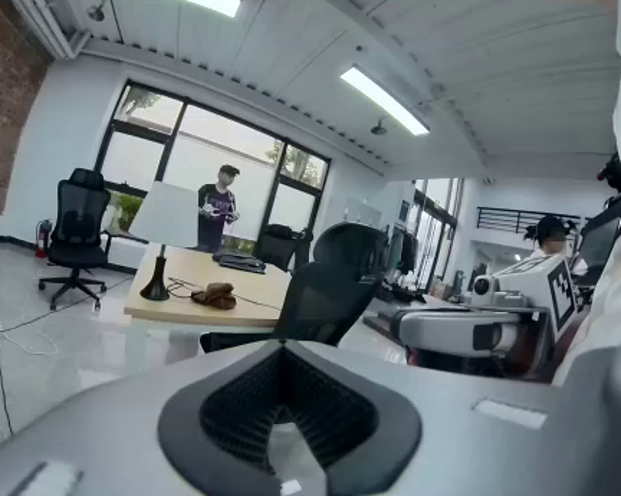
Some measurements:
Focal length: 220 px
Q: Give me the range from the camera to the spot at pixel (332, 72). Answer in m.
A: Looks like 1.978 m.
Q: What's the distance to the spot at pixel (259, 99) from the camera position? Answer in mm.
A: 2591 mm.
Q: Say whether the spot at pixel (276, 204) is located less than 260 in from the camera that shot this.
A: yep
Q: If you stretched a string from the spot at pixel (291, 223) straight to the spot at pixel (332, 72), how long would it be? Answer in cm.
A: Around 235.1 cm, point to point.
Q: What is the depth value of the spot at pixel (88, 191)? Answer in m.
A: It's 1.340 m away.
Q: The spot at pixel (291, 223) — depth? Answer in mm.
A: I'd estimate 3679 mm.
